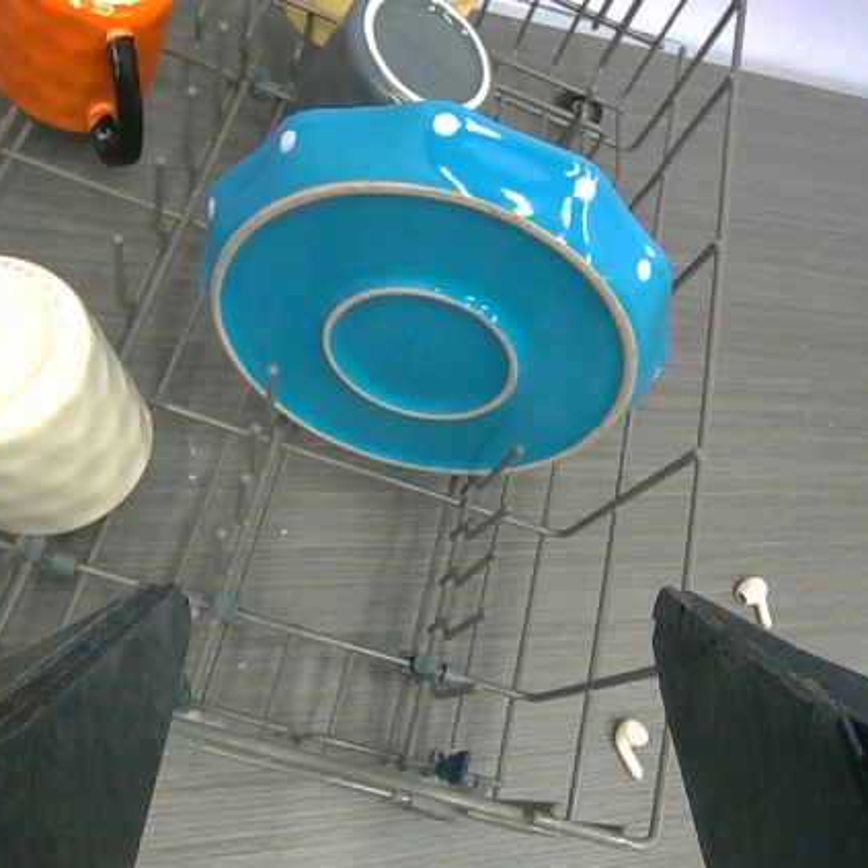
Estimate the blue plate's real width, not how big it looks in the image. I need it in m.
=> 0.173 m
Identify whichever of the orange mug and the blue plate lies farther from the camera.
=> the orange mug
